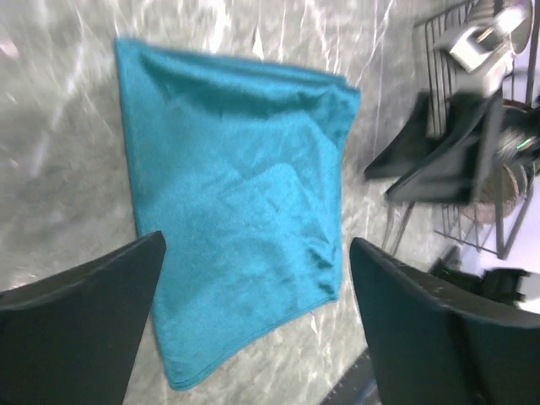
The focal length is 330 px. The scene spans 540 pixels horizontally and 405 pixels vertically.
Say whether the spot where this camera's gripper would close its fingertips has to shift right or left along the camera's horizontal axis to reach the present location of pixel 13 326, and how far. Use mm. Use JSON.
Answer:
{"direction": "left", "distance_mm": 44}

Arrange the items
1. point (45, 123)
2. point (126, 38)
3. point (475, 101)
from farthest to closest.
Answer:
point (475, 101) > point (126, 38) > point (45, 123)

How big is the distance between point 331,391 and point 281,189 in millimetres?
293

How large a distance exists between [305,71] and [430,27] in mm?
318

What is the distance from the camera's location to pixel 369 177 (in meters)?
0.40

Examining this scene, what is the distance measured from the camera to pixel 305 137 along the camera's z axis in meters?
0.33

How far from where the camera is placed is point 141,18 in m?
0.21

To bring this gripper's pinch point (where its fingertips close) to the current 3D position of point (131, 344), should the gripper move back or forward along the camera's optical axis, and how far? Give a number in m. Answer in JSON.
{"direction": "back", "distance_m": 0.031}

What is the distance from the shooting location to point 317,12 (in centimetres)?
32.9

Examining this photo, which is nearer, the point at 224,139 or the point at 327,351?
the point at 224,139

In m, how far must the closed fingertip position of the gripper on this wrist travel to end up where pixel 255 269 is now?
0.16

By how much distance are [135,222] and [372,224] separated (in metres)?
0.33

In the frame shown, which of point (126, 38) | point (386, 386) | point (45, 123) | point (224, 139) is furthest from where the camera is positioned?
point (224, 139)

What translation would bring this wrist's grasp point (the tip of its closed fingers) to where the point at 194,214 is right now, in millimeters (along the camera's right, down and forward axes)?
(-51, -10, 105)

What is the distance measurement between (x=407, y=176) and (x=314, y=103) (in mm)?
117

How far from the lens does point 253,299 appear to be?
0.31m

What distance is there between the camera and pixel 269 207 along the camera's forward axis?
30.9 cm

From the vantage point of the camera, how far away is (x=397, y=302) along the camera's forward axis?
95 millimetres

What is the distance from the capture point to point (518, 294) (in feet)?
1.73

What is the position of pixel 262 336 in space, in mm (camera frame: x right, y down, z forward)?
(-6, 129, 323)

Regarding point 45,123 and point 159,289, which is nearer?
point 45,123

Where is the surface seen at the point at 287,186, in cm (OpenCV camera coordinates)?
(1.8, -1.7, 32.3)

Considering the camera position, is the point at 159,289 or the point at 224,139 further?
the point at 224,139

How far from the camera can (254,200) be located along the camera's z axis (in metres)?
0.30

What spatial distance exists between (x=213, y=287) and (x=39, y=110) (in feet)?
0.56

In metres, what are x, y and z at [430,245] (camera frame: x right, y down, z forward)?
(0.303, 0.076, 0.614)

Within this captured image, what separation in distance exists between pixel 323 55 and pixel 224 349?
0.995ft
